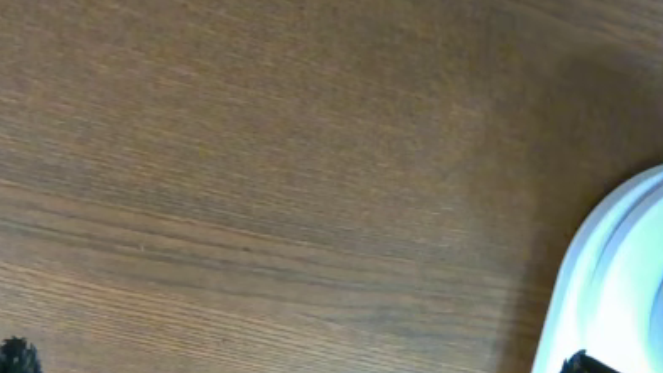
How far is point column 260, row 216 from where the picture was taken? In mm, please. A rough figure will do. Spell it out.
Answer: Two hundred fifty-six millimetres.
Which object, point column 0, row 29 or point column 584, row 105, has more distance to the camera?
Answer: Point column 584, row 105.
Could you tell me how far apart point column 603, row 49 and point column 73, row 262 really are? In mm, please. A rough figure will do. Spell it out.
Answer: Two hundred eighty millimetres.
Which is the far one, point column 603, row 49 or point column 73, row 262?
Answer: Point column 603, row 49.
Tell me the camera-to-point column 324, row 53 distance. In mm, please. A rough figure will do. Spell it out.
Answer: Two hundred fifty-seven millimetres.
